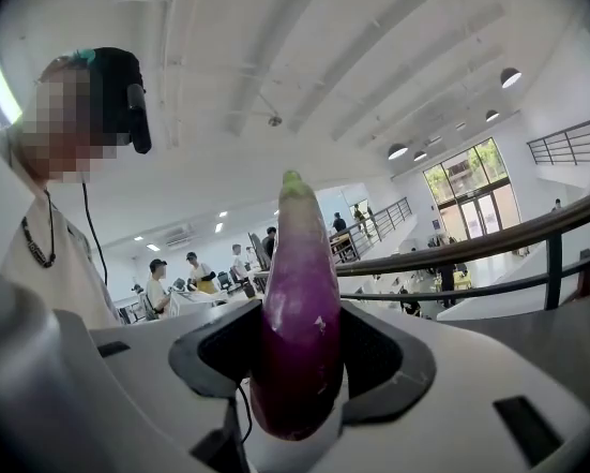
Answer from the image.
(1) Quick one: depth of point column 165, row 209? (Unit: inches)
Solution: Somewhere near 79.3 inches.
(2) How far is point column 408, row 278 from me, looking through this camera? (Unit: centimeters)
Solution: 503.2 centimeters, roughly.
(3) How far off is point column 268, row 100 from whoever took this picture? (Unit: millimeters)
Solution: Estimated at 2256 millimeters.
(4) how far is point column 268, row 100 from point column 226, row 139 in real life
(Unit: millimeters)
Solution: Somewhere around 1053 millimeters.
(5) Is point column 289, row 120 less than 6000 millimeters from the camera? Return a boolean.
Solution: True
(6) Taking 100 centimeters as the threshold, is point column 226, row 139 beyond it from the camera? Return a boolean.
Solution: True
